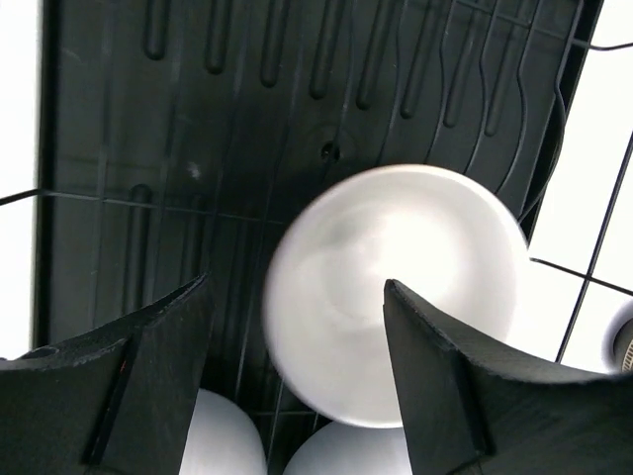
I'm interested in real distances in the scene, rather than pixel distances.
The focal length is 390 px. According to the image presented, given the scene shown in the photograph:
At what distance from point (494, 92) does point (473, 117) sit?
0.82 inches

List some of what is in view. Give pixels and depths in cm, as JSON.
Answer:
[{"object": "cream bowl", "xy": [356, 262], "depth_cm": 19.0}]

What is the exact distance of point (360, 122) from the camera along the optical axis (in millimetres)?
238

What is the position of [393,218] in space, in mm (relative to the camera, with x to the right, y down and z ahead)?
(37, -10, 182)

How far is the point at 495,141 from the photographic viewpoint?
0.26m

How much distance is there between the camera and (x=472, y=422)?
2.76 inches

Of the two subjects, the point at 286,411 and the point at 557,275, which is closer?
the point at 286,411

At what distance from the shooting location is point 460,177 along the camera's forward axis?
6.07 inches

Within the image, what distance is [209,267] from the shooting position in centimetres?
23.2

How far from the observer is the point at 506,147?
26.4cm

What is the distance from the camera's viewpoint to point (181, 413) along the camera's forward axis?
0.363ft

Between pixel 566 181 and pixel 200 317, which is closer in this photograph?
pixel 200 317

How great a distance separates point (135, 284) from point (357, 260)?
0.13 meters

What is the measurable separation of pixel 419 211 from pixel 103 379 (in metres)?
0.14

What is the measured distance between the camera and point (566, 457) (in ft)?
0.17

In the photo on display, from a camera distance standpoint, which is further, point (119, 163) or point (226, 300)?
point (226, 300)

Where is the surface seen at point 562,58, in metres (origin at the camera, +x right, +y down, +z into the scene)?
(0.165, -0.121, 0.256)

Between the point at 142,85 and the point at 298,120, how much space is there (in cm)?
8.5
